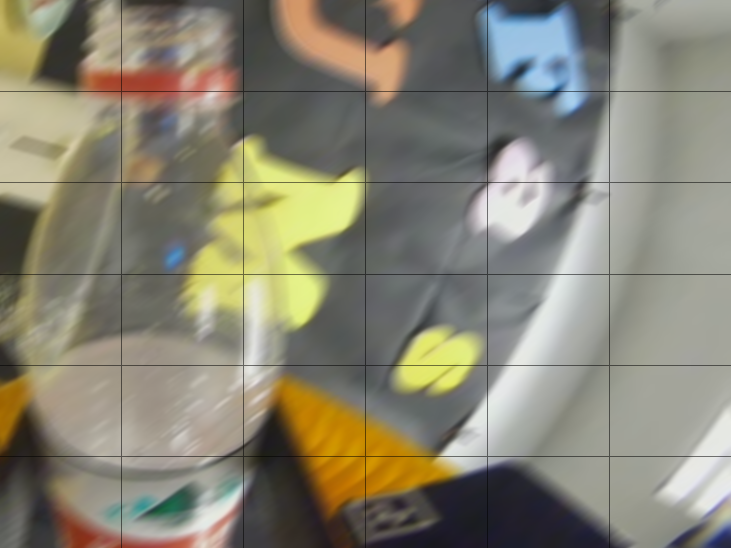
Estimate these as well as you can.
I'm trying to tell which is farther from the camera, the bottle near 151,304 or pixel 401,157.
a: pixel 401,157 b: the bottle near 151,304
a
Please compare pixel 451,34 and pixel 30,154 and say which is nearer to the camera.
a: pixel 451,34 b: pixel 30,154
b
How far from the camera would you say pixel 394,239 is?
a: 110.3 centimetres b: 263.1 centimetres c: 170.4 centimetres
a
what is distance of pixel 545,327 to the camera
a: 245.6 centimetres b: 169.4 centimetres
b
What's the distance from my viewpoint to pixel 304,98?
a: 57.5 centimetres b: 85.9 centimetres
b
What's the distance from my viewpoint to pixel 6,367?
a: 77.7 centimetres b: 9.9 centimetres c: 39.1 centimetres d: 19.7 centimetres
a
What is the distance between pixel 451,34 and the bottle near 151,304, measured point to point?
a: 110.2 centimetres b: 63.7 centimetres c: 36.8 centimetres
a
